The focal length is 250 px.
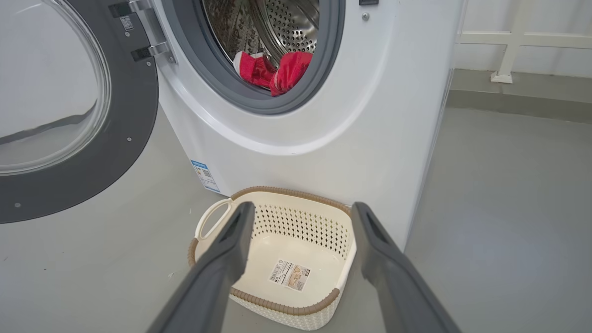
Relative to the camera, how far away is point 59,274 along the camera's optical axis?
1.983 ft

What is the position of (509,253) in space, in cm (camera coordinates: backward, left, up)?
(-48.6, -44.8, -18.0)

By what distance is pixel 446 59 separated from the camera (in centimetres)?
26.8

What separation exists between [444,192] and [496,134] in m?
0.38

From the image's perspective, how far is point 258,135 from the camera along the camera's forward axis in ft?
1.68

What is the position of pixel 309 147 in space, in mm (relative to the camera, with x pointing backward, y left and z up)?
(-442, -24, 33)

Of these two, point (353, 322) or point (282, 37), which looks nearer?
point (353, 322)

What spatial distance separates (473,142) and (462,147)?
0.180 feet

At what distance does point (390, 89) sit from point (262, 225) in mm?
421

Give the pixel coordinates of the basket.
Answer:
(285, 304)

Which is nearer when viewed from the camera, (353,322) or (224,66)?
(353,322)

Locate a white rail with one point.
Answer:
(504, 45)

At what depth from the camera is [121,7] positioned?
423 millimetres

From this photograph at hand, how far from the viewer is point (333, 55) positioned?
0.35 meters

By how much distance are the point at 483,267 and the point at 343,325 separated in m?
0.31

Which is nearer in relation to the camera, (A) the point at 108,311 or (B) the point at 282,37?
(A) the point at 108,311

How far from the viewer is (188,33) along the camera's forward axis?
470 mm

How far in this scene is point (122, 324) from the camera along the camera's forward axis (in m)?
0.47

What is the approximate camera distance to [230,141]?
544 mm
